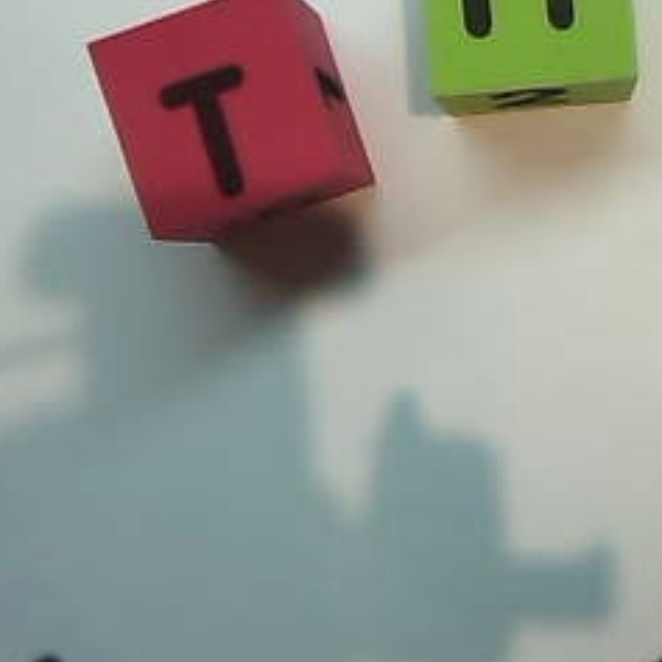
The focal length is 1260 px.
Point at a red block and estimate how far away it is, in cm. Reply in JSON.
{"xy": [224, 90], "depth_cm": 30.8}
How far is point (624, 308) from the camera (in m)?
0.35
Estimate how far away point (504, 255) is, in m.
0.35
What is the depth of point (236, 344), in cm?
35.6
